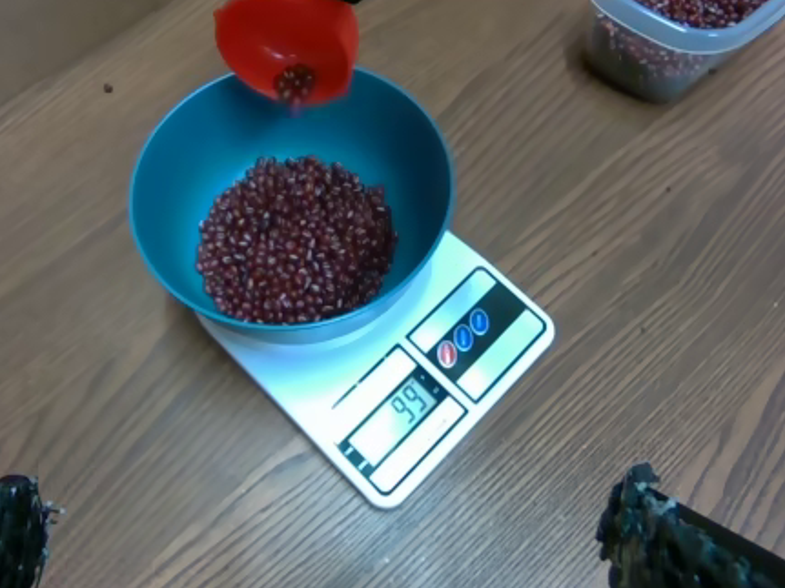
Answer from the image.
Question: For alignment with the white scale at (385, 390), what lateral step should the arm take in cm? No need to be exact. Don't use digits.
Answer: right three centimetres

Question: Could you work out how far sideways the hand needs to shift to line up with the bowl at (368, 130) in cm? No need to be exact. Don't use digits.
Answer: right two centimetres

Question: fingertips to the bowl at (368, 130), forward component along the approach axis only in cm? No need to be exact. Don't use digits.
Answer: twenty-nine centimetres

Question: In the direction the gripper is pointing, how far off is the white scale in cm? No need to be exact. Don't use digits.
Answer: twenty-one centimetres

